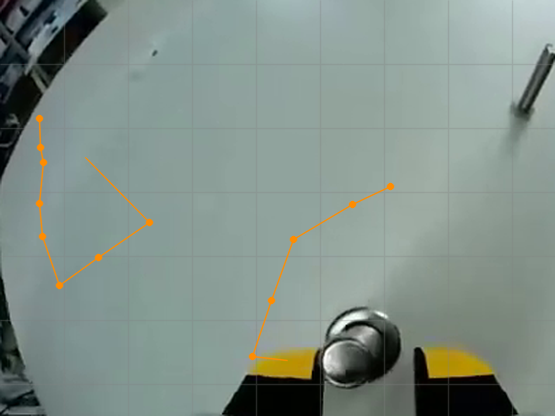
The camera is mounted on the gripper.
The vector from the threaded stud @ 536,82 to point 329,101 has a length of 14 cm.
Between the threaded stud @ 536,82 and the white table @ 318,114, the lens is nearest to the threaded stud.
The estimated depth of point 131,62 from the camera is 37 cm.
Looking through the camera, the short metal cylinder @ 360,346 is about 8 cm away.
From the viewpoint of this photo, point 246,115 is 23 cm away.
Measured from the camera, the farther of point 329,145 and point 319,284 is point 329,145.
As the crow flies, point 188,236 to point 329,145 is 12 cm.
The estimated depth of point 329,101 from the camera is 20 cm.
